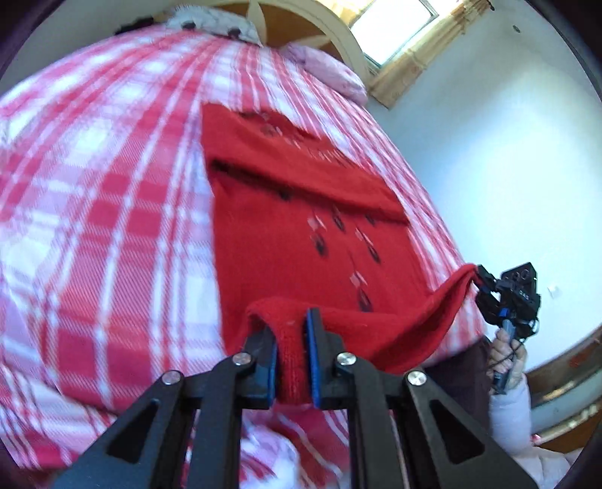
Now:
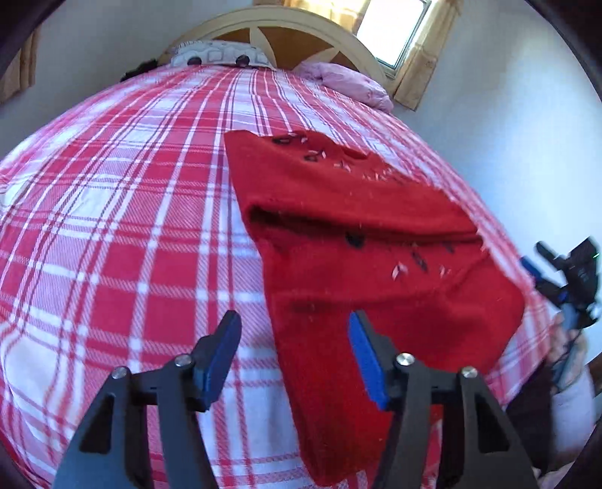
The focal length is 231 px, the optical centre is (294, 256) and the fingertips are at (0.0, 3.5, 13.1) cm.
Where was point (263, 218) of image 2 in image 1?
[218, 166]
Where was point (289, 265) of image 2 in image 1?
[231, 200]
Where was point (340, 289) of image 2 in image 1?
[266, 224]
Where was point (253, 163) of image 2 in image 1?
[219, 129]
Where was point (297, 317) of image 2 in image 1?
[232, 235]
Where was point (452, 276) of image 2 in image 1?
[368, 243]
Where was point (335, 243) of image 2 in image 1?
[268, 194]
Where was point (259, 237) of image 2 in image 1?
[213, 178]
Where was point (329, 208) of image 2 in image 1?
[268, 168]
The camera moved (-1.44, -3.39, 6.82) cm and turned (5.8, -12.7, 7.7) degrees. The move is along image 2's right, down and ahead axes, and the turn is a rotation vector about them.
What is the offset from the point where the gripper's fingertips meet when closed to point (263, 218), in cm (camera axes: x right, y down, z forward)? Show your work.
Same point in image 1: (218, 166)
Lens distortion: too large to triangulate
Estimated depth ≈ 18.0 cm
Right of the camera = (x − centre x) × depth / focal length = (263 − 294) × 18.0 / 231 = -2.4 cm
Down from the camera = (y − centre y) × depth / focal length = (218 − 256) × 18.0 / 231 = -3.0 cm
From the fingertips = (right, down, depth) − fingertips = (-2.4, -3.0, 18.0) − (0.0, 3.5, 13.1) = (-2.4, -6.5, 4.9) cm
Between the fingers? no
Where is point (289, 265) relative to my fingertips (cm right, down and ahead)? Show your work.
Same point in image 1: (231, 200)
Lens distortion: too large to triangulate
Estimated depth ≈ 16.5 cm
Right of the camera = (x − centre x) × depth / focal length = (289 − 294) × 16.5 / 231 = -0.4 cm
Down from the camera = (y − centre y) × depth / focal length = (265 − 256) × 16.5 / 231 = 0.6 cm
From the fingertips = (right, down, depth) − fingertips = (-0.4, 0.6, 16.5) − (0.0, 3.5, 13.1) = (-0.4, -2.9, 3.4) cm
Between the fingers? no
